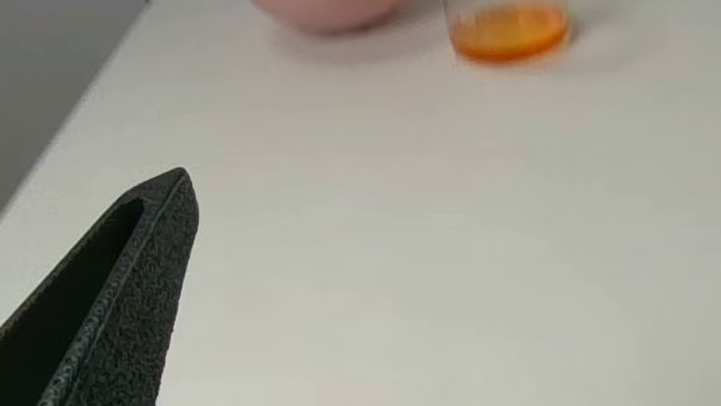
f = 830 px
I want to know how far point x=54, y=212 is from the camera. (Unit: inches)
18.2
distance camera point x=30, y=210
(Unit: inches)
18.5
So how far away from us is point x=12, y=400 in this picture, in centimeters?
8.6
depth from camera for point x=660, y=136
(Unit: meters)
0.390
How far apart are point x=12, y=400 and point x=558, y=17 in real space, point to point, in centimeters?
43.6
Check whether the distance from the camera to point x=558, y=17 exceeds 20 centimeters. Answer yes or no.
yes
